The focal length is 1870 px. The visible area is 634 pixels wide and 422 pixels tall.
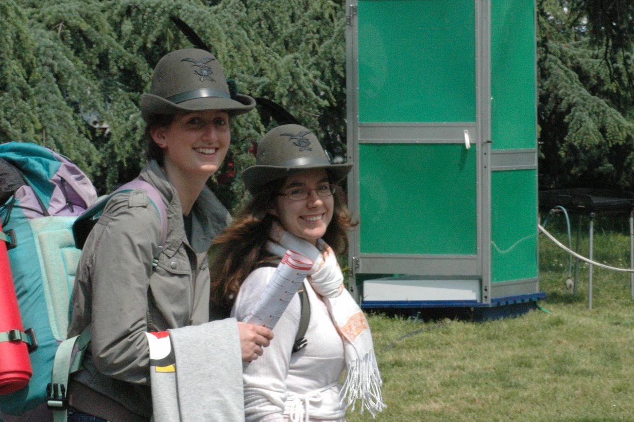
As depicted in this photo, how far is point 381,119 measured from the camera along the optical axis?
52.9ft

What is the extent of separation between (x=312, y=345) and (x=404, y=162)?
11383mm

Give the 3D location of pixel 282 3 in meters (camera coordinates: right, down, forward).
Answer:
(-0.32, -1.92, 17.29)

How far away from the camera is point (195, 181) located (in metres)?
4.61

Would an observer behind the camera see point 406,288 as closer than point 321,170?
No

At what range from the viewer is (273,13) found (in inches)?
677

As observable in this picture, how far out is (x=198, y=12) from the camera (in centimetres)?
1454

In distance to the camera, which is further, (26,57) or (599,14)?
(599,14)

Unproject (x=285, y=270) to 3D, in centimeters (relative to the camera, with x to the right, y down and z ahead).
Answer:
(-7, 13, 413)

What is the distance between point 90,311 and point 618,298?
1423cm

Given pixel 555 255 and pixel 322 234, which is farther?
pixel 555 255

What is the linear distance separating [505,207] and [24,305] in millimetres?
12270

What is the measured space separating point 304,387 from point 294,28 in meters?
12.8

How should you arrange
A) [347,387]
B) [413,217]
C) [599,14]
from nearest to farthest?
1. [347,387]
2. [413,217]
3. [599,14]

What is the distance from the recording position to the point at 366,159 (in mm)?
16218

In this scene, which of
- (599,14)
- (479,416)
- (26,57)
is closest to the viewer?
(479,416)

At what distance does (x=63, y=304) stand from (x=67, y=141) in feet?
30.4

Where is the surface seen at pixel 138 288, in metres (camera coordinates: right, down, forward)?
(-0.38, 0.17, 4.02)

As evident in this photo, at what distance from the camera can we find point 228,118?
475 centimetres

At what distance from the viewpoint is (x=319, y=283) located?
196 inches

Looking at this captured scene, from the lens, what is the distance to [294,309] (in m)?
4.72

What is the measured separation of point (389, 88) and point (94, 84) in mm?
2783

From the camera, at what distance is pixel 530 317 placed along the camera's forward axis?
640 inches
